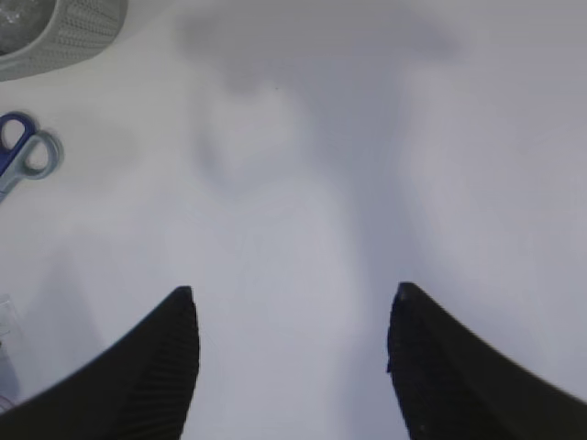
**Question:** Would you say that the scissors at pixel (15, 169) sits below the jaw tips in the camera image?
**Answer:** No.

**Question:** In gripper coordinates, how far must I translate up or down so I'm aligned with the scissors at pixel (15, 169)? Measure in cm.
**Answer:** Down 4.1 centimetres.

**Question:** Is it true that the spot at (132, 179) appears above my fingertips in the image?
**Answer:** Yes.

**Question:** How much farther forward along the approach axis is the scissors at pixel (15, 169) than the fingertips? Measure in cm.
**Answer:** 21.6 centimetres.

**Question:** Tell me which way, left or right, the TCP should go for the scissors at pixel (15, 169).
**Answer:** Left.

